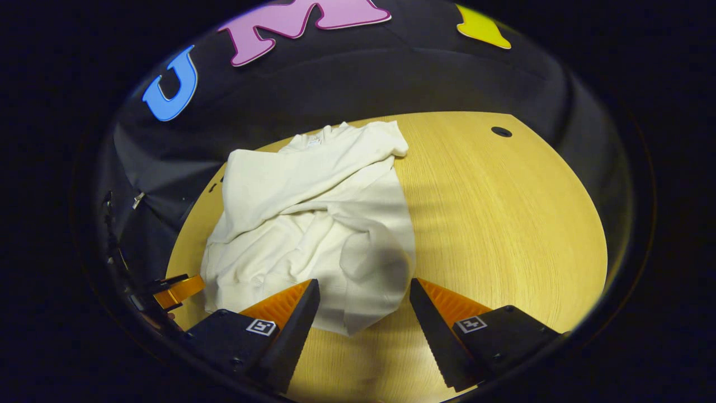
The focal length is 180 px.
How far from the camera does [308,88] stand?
1.128ft

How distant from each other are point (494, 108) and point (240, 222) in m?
0.754

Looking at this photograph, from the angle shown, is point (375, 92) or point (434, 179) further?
point (375, 92)

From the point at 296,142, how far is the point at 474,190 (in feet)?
1.526

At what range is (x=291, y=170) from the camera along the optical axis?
0.380 meters

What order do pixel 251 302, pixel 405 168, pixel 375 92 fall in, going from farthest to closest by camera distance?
pixel 375 92, pixel 405 168, pixel 251 302

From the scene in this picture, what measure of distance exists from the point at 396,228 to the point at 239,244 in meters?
0.271

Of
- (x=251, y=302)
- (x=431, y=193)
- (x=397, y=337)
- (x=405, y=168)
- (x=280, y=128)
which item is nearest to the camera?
(x=397, y=337)

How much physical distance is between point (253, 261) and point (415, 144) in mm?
396

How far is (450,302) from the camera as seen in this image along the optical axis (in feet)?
0.307

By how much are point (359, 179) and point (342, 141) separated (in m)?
0.173

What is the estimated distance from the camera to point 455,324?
0.210 ft

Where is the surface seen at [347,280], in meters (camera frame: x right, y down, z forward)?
(-0.013, 0.093, 0.184)

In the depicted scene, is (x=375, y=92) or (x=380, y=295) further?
(x=375, y=92)

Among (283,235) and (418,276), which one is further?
(283,235)

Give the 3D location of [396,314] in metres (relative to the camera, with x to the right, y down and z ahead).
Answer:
(0.040, 0.130, 0.157)

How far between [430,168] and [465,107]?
0.325 m

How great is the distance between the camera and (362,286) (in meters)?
0.173

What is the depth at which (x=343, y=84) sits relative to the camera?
0.344 m

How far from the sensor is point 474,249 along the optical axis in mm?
186

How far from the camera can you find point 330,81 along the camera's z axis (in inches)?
12.99

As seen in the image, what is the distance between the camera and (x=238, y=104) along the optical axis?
0.337 m

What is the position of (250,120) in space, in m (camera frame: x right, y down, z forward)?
(-0.332, -0.298, 0.413)
